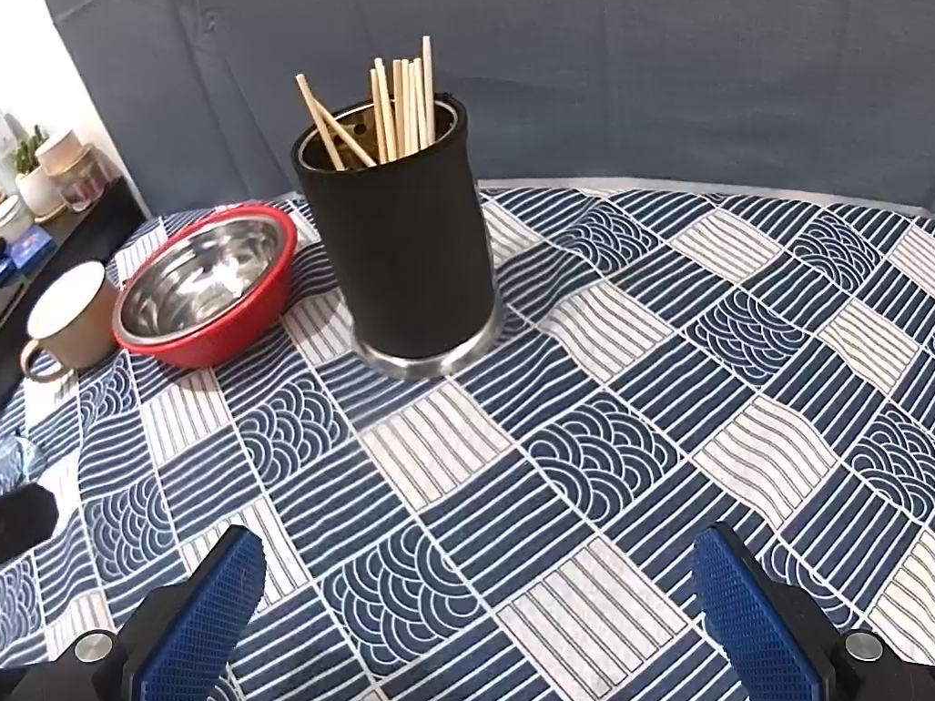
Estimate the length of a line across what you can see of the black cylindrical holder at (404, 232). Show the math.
True size ~ 9.8 cm
Edges: (331, 262), (483, 224)
Apparent size = sqrt((483 - 331)**2 + (262 - 224)**2) = 157 px
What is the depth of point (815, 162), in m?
0.43
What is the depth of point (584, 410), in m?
0.36
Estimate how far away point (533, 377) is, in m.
0.38
